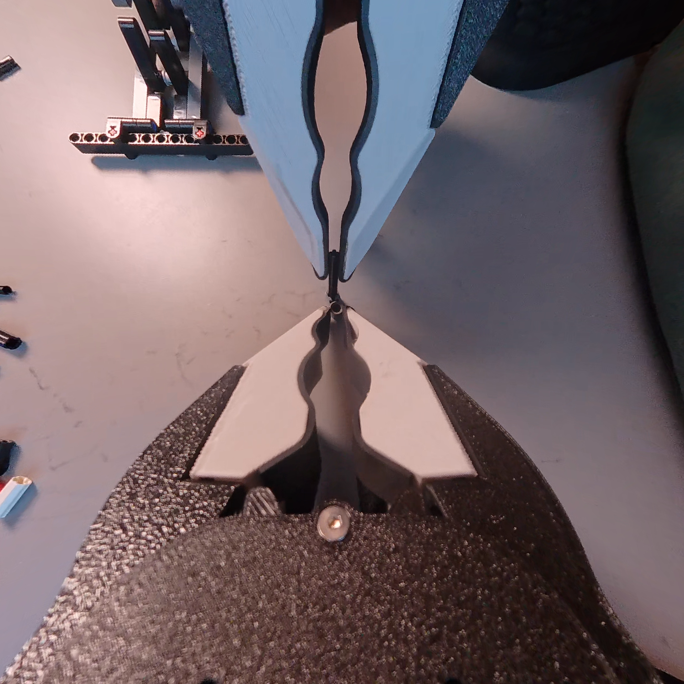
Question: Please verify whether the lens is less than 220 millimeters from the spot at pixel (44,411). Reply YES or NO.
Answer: YES.

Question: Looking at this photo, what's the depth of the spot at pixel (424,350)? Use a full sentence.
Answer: The distance from the camera to the spot at pixel (424,350) is 155 millimeters.

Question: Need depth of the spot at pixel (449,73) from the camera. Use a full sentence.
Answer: The distance between the lens and the spot at pixel (449,73) is 83 millimeters.

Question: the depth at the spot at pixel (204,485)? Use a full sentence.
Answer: The distance between the lens and the spot at pixel (204,485) is 62 millimeters.

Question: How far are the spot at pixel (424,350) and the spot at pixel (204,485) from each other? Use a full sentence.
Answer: A straight line from the spot at pixel (424,350) to the spot at pixel (204,485) would be 122 millimeters long.

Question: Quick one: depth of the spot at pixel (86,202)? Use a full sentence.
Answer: The estimated depth of the spot at pixel (86,202) from the camera is 168 millimeters.

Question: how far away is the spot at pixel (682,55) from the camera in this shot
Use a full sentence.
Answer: Seen from the camera, the spot at pixel (682,55) lies at a depth of 168 millimeters.

